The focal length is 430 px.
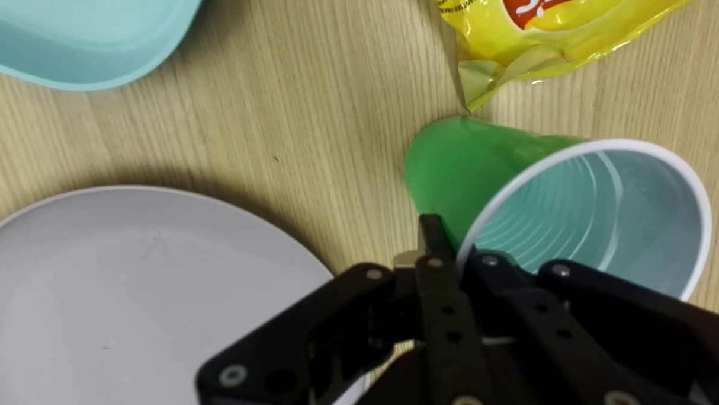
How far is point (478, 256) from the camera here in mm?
131

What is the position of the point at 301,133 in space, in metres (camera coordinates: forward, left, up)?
(0.243, 0.033, 0.039)

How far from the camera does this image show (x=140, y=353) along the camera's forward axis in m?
0.29

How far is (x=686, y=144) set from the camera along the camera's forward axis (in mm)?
264

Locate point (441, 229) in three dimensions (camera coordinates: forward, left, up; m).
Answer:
(0.154, -0.029, -0.009)

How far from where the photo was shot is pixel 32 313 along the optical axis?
10.69 inches

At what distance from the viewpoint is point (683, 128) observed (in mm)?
260

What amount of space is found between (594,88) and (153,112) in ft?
0.81

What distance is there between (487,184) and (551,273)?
36 millimetres

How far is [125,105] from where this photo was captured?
23.3cm

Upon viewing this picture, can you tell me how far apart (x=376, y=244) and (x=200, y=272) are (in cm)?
11.1

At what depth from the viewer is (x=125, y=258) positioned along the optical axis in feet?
0.86

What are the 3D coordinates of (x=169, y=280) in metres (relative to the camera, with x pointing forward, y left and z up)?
(0.270, 0.118, -0.048)

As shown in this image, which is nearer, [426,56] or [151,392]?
[426,56]

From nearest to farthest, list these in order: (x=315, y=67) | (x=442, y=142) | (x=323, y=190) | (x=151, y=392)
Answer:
(x=442, y=142) < (x=315, y=67) < (x=323, y=190) < (x=151, y=392)

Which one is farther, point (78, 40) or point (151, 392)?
point (151, 392)

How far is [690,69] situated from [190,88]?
279mm

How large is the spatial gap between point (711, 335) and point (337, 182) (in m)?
0.19

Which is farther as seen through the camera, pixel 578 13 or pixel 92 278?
pixel 92 278

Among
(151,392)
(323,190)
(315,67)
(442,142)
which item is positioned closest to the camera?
(442,142)

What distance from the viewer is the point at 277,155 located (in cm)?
24.7

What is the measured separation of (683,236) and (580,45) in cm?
11.7

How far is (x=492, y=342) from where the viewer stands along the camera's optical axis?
9.8cm
